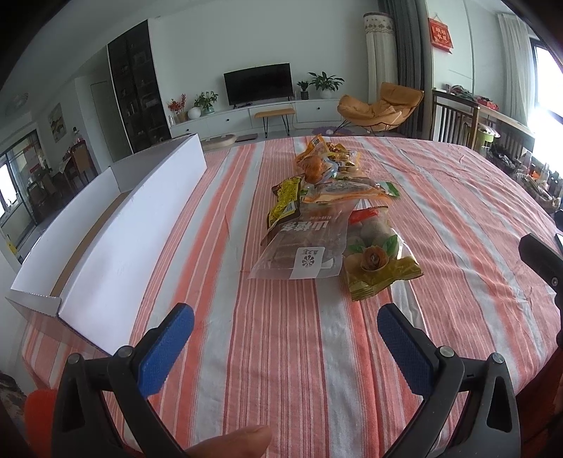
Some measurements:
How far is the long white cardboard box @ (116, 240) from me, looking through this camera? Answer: 19.9 centimetres.
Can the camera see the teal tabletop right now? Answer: No.
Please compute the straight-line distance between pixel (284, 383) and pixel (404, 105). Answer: 246.0 centimetres.
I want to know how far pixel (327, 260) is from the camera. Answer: 19.5 centimetres.
